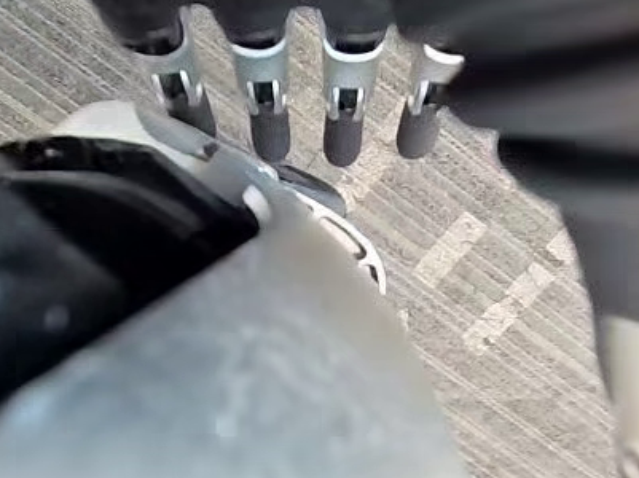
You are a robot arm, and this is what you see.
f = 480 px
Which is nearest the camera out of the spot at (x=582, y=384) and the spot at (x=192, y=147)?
spot at (x=192, y=147)
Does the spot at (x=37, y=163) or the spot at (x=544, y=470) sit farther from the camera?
spot at (x=544, y=470)
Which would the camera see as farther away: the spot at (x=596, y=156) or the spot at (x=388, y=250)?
spot at (x=388, y=250)
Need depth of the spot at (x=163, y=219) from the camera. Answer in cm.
7.4
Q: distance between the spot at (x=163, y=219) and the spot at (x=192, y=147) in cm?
2.8
